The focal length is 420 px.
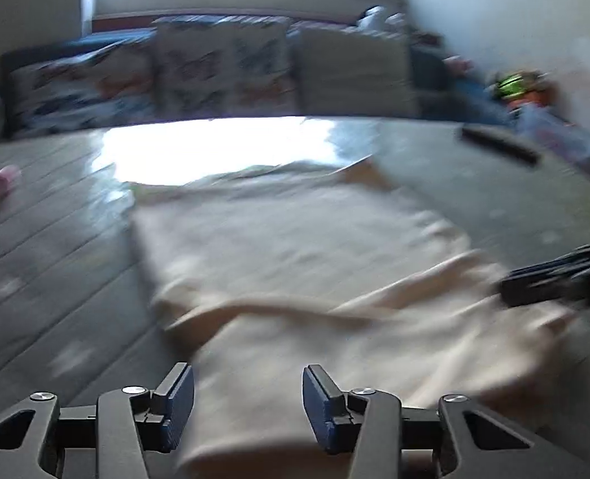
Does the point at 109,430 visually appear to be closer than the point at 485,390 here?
Yes

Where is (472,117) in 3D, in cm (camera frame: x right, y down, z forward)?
(94.1, -64.8, 201.7)

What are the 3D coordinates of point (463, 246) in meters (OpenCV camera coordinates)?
(0.158, 0.004, 0.372)

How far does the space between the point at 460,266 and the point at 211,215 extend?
8.65 inches

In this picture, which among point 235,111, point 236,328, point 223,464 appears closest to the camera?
point 223,464

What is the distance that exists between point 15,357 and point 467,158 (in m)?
0.630

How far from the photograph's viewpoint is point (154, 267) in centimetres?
28.9

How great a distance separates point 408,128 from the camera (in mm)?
700

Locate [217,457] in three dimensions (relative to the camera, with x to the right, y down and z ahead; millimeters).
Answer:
(-31, 92, 158)

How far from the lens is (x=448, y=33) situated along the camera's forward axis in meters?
2.343

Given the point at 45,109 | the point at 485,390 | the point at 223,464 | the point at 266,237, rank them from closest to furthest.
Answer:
the point at 223,464, the point at 485,390, the point at 266,237, the point at 45,109

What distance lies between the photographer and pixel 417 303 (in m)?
0.286

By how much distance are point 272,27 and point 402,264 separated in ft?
5.573

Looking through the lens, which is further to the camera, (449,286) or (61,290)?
(449,286)

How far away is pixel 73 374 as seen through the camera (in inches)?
8.24

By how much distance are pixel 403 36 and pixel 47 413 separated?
229.5 cm

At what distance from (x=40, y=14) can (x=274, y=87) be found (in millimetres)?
1162

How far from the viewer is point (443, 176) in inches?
20.88

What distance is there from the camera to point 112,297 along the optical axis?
270 mm

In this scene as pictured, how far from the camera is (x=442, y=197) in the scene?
470 mm

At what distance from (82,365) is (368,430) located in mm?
199

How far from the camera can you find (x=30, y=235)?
322 mm

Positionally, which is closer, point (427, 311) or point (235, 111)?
point (427, 311)
